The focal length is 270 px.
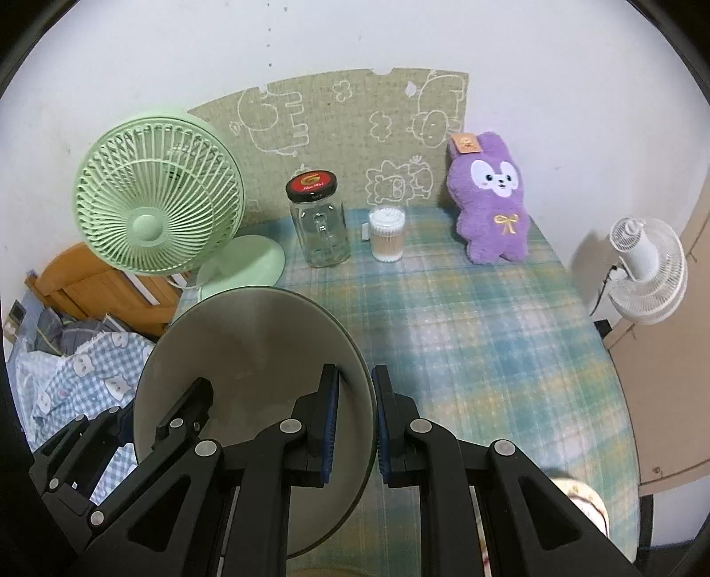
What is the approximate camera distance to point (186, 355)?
130mm

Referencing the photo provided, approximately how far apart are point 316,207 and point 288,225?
181 millimetres

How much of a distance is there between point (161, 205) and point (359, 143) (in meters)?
0.321

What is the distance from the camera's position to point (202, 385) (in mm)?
134

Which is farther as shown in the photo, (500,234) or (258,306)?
(500,234)

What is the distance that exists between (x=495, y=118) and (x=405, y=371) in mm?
437

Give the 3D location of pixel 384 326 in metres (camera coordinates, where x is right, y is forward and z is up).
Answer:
(0.041, 0.359, -0.030)

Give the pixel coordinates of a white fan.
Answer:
[643,271]

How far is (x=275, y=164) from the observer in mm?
416

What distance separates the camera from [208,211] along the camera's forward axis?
0.783ft

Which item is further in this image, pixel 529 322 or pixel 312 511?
pixel 529 322

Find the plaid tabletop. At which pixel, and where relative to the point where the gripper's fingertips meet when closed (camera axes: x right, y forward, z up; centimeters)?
(488, 337), offset (17.8, 20.2, -0.8)

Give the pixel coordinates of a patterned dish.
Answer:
(585, 501)

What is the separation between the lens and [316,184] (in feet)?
1.104

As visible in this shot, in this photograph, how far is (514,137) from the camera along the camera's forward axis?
14.31 inches

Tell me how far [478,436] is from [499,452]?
0.243 m

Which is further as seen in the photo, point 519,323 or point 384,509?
point 519,323

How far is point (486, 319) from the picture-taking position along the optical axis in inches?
13.67

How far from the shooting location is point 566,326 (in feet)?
1.049

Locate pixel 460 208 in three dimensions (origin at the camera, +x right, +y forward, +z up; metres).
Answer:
(0.175, 0.404, 0.155)
